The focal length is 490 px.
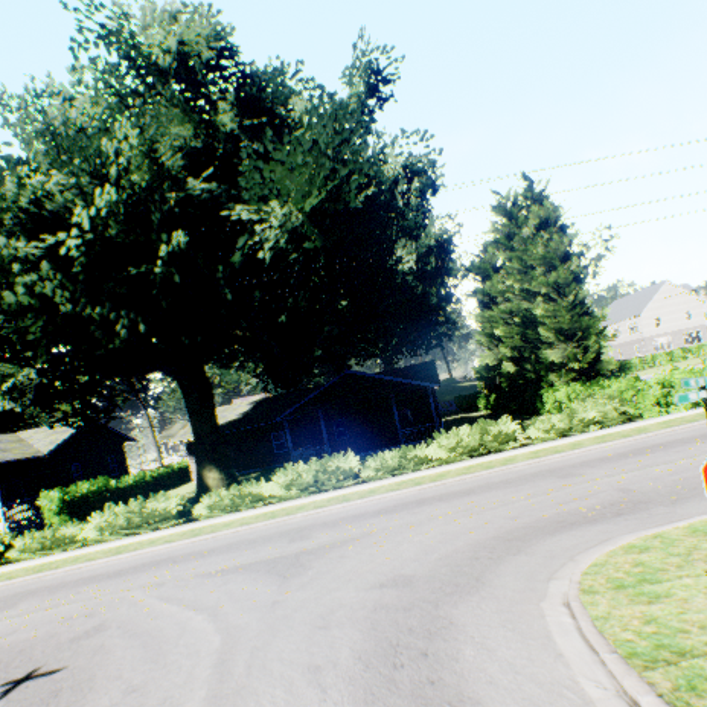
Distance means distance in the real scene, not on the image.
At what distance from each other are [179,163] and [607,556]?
20.8 metres

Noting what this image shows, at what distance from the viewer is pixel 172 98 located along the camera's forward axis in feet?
76.7

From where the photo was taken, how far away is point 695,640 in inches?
179

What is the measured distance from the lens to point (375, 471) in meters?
20.1

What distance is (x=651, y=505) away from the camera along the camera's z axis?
9360 mm

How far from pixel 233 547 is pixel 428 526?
618 centimetres

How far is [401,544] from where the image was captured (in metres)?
10.6

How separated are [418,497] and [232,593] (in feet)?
23.2

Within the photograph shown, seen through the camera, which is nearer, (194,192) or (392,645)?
(392,645)

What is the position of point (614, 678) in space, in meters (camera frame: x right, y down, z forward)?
(2.69, 3.36, 4.45)

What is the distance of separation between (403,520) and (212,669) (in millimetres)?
6897

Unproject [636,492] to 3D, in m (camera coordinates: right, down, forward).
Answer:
(6.52, 3.23, 10.38)

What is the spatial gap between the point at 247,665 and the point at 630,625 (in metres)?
5.17

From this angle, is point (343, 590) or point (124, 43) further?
point (124, 43)

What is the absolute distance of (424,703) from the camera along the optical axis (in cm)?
486

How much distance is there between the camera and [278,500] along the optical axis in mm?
20282

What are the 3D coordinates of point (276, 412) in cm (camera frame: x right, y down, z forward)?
(-596, 489, 3918)

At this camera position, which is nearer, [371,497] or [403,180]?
[371,497]

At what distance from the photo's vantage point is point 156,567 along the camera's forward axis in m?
14.0

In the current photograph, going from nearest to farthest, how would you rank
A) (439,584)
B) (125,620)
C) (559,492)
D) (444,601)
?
(444,601) → (439,584) → (125,620) → (559,492)

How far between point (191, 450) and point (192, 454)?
0.39 m

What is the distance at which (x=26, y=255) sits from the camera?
57.1 feet

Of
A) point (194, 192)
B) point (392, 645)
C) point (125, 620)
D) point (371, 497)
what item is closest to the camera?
point (392, 645)
